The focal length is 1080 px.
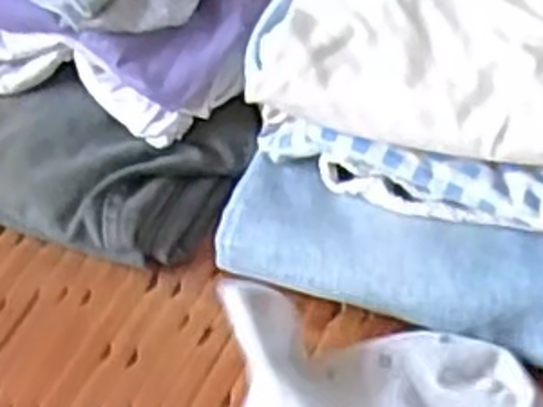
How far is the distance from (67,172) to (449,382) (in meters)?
0.23

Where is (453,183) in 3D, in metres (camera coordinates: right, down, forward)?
(0.088, -0.010, 0.535)

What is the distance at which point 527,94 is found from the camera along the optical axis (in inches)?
20.74

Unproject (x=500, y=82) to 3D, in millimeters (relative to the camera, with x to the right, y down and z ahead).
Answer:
(111, -59, 532)

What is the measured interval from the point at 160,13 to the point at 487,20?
0.17 metres

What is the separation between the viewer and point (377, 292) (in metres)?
0.55

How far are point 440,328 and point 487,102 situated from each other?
0.11 metres

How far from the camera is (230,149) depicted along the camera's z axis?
61.8 cm

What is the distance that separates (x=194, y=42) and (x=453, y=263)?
18.1cm

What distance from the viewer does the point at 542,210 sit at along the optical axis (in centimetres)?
52.2

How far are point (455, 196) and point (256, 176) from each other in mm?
111

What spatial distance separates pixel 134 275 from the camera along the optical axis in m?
0.59

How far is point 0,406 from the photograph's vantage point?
53.9cm

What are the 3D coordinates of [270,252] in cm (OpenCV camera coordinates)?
(-0.1, 2.5, 56.1)

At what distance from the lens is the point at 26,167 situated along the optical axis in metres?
0.59

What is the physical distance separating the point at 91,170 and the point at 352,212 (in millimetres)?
146

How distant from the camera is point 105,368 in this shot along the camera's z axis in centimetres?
55.6

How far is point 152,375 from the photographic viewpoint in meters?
0.56
